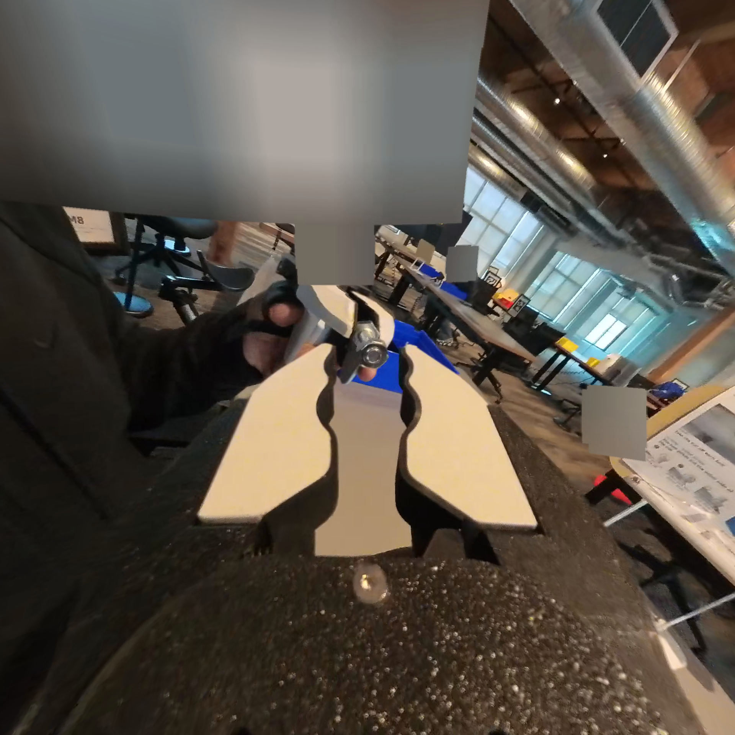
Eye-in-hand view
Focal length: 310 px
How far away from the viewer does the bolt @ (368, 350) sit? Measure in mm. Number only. 143
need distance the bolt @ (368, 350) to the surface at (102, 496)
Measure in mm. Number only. 216
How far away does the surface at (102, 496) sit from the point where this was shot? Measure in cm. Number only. 21.1
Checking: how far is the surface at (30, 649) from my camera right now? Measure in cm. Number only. 15.5
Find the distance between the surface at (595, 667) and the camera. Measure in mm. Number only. 41
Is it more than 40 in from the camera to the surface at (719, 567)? No.
